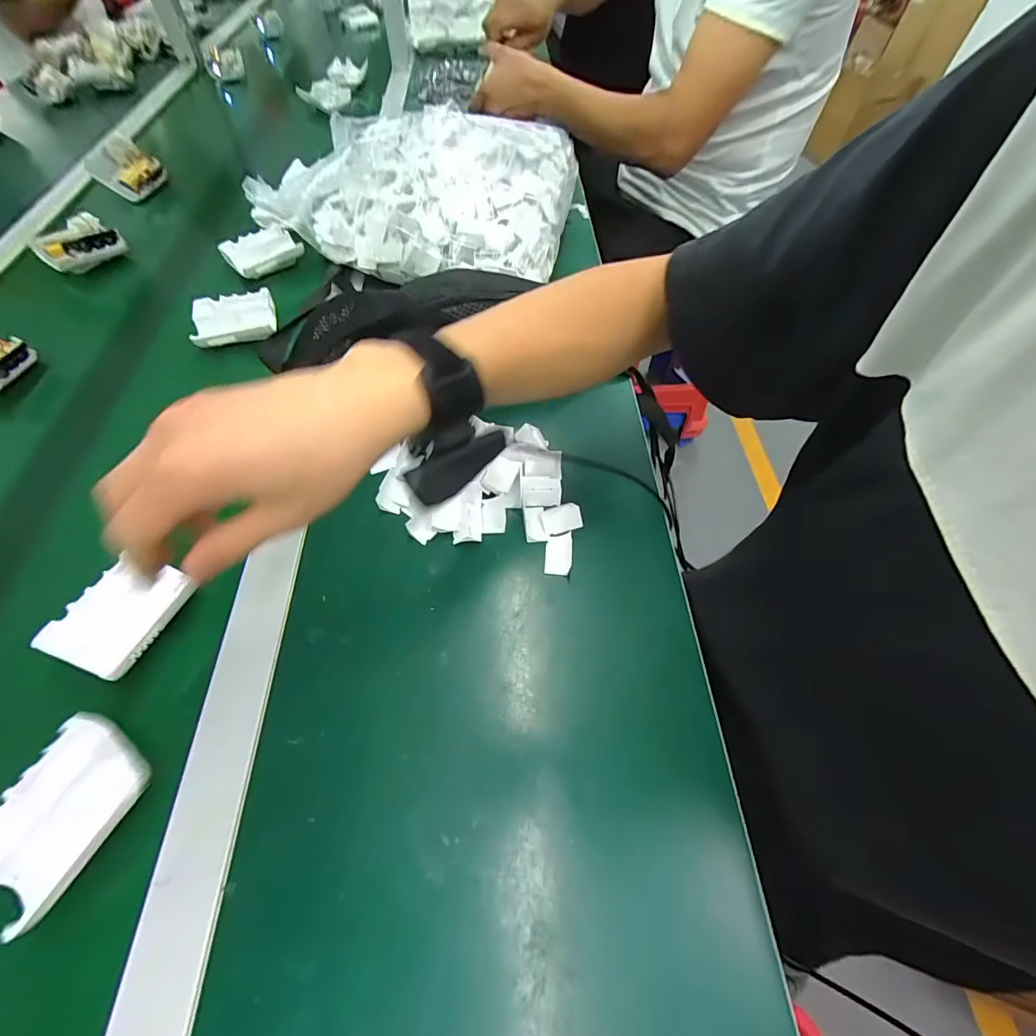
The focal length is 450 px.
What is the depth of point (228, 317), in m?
0.485
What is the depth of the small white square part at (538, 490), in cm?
38.1
